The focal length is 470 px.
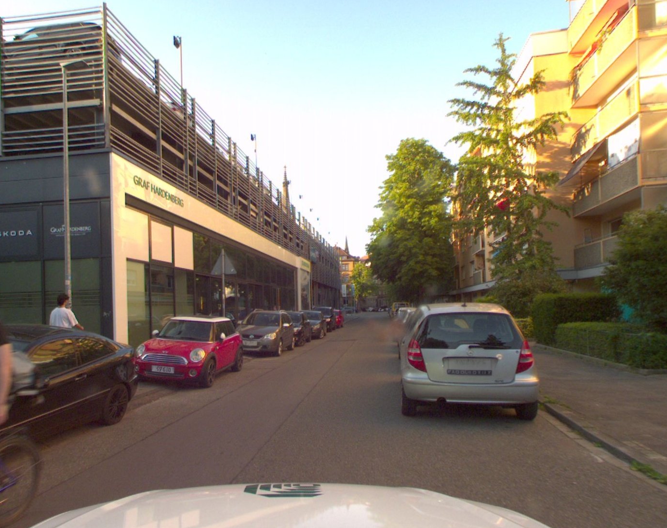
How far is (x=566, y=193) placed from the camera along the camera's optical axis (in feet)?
84.8

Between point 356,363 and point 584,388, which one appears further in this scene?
point 356,363

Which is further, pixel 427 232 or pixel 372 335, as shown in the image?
pixel 427 232

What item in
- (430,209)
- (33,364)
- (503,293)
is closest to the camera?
(33,364)

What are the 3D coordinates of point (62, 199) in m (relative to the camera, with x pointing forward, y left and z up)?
(10.20, 6.27, 1.47)

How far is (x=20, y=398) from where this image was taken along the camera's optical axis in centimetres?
315

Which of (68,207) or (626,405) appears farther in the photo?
(68,207)

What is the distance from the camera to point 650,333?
9841 millimetres

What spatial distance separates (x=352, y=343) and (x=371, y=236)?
98.6ft

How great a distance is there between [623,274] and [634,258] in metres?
0.72

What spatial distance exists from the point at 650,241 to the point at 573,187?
1669 cm

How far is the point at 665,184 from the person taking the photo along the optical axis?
64.6ft

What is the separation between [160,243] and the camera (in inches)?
591

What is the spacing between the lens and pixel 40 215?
40.2 ft

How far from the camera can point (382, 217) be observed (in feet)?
144

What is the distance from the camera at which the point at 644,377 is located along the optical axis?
946 cm

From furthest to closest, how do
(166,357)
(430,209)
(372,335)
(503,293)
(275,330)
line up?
(430,209)
(372,335)
(503,293)
(275,330)
(166,357)

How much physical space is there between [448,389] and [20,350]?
197 inches

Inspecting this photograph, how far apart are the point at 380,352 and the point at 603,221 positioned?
15.8 m

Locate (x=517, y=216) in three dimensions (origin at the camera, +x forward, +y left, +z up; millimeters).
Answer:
(23634, -8432, 2104)

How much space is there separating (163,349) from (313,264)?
4006 centimetres

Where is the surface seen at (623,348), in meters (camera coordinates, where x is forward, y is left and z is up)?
(10.72, -6.05, -1.83)

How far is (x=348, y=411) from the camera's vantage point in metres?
6.89
